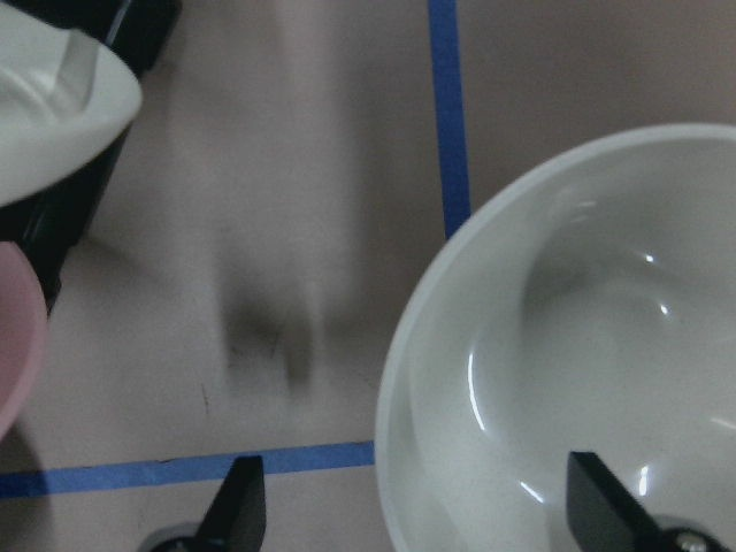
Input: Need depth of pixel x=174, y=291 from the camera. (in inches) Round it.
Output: Looks like 8in.
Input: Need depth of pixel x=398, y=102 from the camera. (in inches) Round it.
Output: Looks like 7in.
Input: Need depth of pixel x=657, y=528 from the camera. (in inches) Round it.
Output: Looks like 4in.
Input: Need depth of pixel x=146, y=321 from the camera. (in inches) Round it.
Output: Looks like 8in.
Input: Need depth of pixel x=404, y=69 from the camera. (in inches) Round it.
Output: Looks like 7in.
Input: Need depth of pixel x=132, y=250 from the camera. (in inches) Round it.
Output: Looks like 8in.
